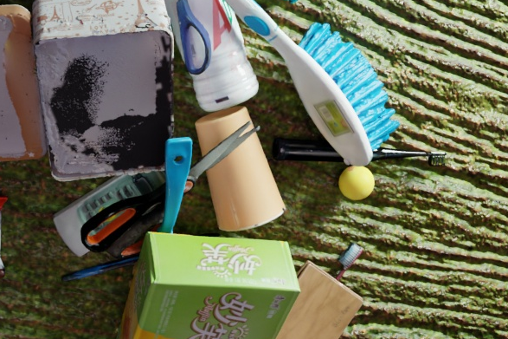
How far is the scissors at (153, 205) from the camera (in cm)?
83.0
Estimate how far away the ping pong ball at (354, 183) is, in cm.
92.0
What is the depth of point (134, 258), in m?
0.905
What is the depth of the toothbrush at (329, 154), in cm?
92.0
